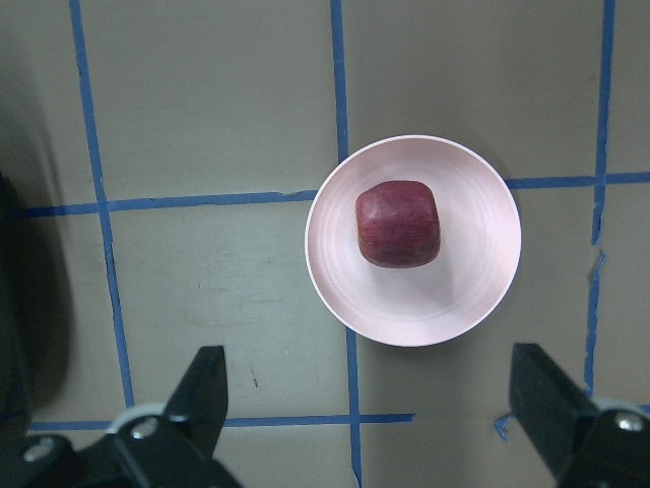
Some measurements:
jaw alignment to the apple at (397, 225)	right 0.03 metres, up 0.01 metres
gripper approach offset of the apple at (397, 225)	0.22 metres
